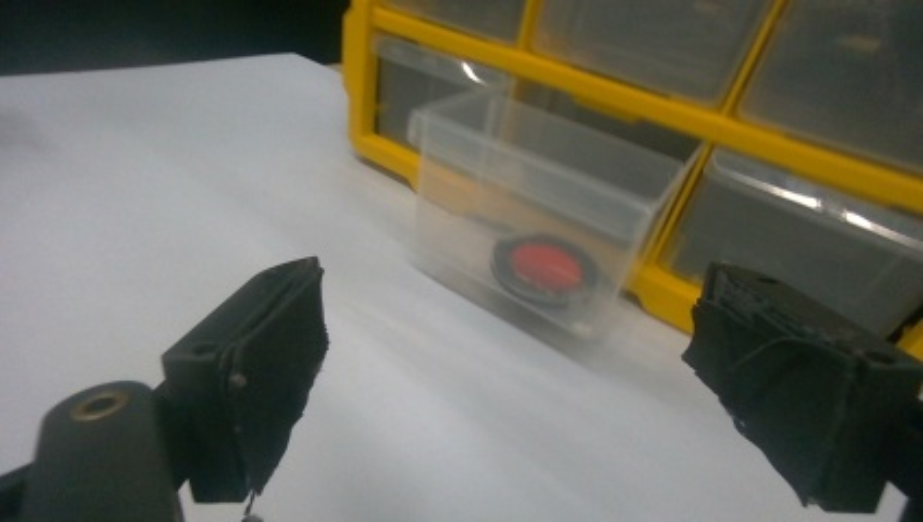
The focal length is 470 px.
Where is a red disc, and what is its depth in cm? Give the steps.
Position in the image: (547, 266)
Edge pixels: (512, 267), (580, 267)
Size in pixels = 580 − 512 = 68 px
Real size ≈ 3.4 cm
Distance = focal length × real size / size in pixels = 470 × 3.4 / 68 = 23.5 cm
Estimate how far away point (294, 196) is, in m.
0.34
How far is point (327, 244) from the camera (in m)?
0.30
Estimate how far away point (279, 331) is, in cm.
7.7
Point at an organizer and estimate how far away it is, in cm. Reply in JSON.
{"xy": [771, 114], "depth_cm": 22.6}
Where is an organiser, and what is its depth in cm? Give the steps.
Position in the image: (543, 192)
Edge pixels: (420, 145), (635, 251)
Size in pixels = √((635 − 420)² + (251 − 145)²) = 240 px
Real size ≈ 10.9 cm
Distance = focal length × real size / size in pixels = 470 × 10.9 / 240 = 21.3 cm
